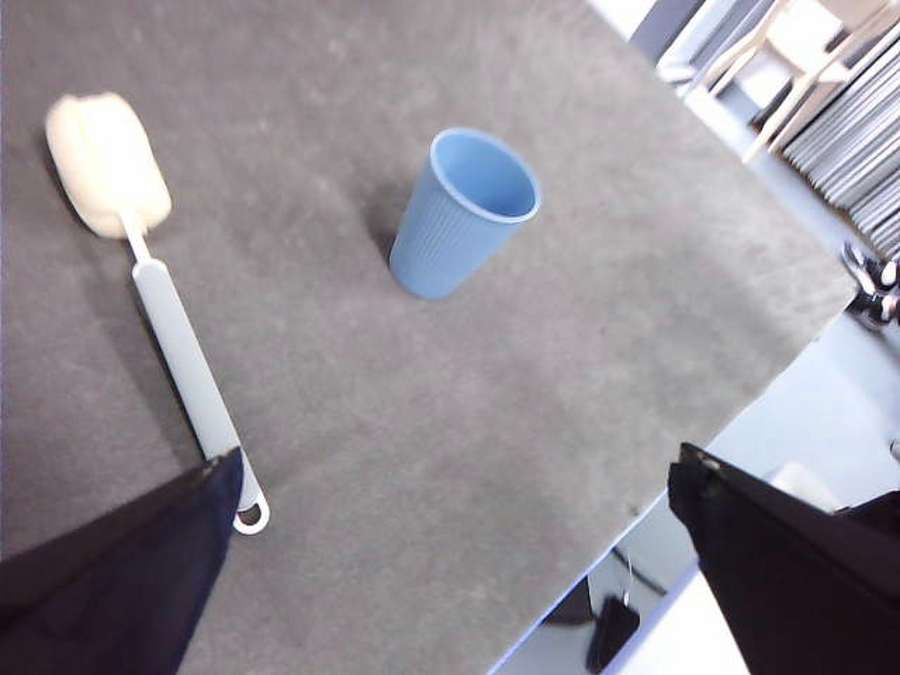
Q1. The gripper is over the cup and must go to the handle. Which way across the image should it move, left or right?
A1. left

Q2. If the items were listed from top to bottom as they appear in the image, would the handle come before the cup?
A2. no

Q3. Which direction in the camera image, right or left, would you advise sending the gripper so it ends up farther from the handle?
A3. right

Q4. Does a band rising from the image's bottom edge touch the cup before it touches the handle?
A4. no

